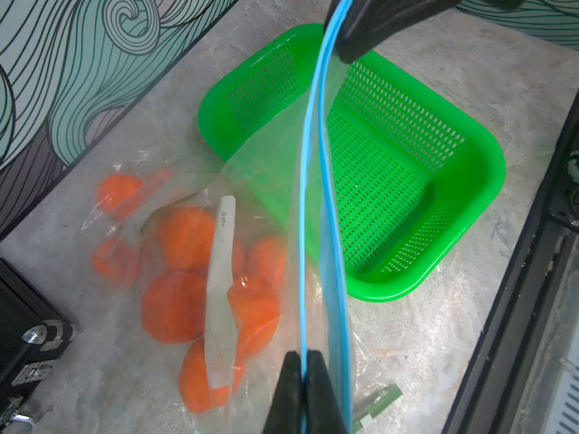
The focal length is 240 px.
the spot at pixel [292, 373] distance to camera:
79 mm
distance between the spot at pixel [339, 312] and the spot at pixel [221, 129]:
362 mm
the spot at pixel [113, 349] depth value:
360 mm
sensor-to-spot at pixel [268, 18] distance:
564 mm
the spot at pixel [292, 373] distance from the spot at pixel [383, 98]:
396 mm
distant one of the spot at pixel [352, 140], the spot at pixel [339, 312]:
The spot at pixel [352, 140]
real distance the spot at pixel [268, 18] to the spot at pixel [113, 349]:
668 mm
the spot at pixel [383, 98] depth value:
374 mm
